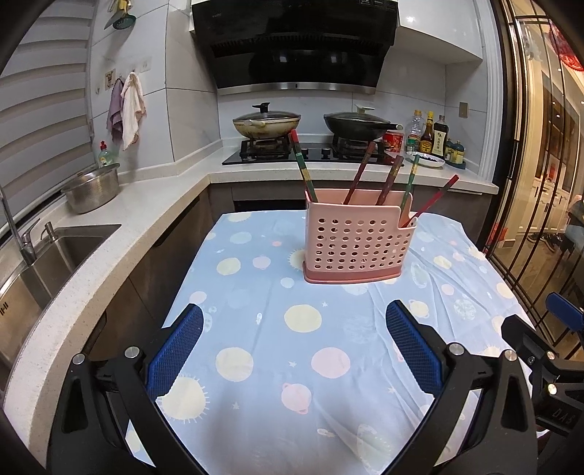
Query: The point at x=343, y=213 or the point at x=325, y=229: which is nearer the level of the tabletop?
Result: It's the point at x=325, y=229.
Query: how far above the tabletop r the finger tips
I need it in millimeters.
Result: The drop is 168 mm.
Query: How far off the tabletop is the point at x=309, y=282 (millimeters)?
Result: It's 0 mm up.
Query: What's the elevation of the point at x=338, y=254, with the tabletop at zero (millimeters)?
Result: Its height is 57 mm.
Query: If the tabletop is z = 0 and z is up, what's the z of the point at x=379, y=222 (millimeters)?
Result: Its height is 115 mm.
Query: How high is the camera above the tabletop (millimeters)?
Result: The camera is at 269 mm.
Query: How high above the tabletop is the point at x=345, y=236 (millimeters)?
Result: It's 91 mm up.
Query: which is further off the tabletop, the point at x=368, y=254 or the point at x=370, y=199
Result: The point at x=370, y=199 is higher.
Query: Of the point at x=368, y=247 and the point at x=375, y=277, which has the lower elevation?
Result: The point at x=375, y=277 is lower.
